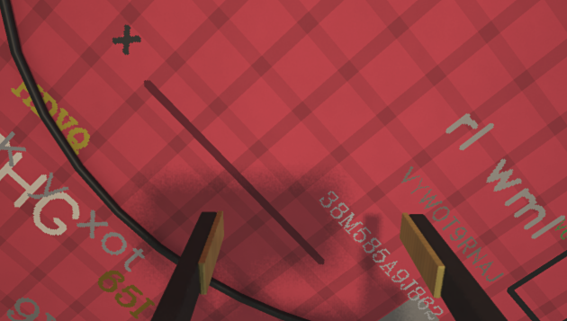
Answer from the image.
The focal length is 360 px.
Q: Which is further into the scene, the spot at pixel (458, 57) or the spot at pixel (115, 312)?
A: The spot at pixel (115, 312)
Q: Which is at a greater distance from the camera, the spot at pixel (110, 27) or the spot at pixel (17, 319)?
A: The spot at pixel (17, 319)
Q: I'd like the distance from the camera to the spot at pixel (293, 11).
A: 6.2 inches
Q: If I'm looking through this camera, how far away is the spot at pixel (170, 208)?
A: 7.4 inches
Q: Estimate, in the real 3D scene, the distance from the spot at pixel (115, 312) to the spot at pixel (458, 57).
A: 8.8 inches
Q: From this vantage point, how far off is the spot at pixel (401, 143)?
A: 6.9 inches
Q: Distance from the spot at pixel (170, 208) to the spot at pixel (110, 27)?
A: 3.6 inches
Q: Estimate how far the spot at pixel (401, 143) lies from the spot at pixel (17, 319) in the physical scene.
A: 9.3 inches
